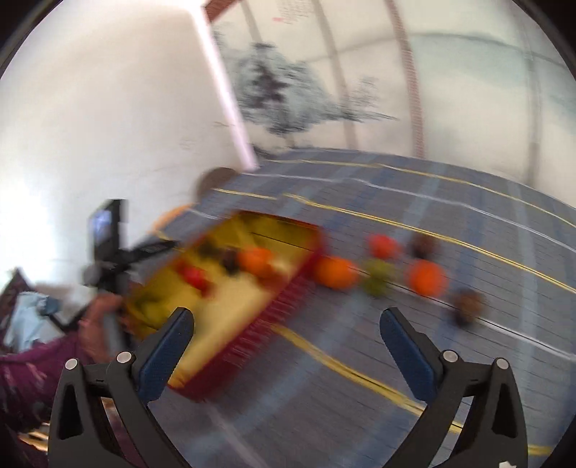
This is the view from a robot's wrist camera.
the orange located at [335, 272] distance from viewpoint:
23.3 centimetres
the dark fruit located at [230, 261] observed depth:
31.4 centimetres
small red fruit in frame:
Y
